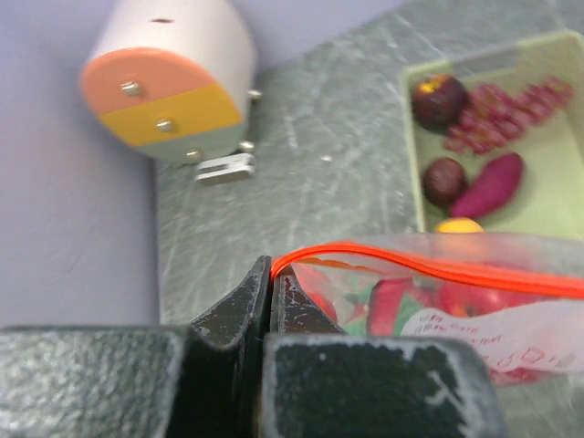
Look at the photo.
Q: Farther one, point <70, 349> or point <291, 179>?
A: point <291, 179>
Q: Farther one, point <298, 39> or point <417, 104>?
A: point <298, 39>
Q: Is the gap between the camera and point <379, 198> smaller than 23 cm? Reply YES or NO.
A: NO
